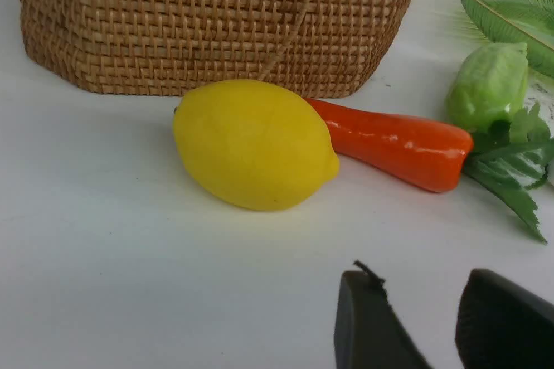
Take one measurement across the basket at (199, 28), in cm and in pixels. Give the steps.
Real span ≈ 24.7 cm
Opposite edges: (22, 36), (395, 36)
Span in pixels = 395 - 22 = 373 px
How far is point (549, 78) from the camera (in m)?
0.442
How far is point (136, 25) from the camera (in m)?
0.287
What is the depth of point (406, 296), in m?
0.263
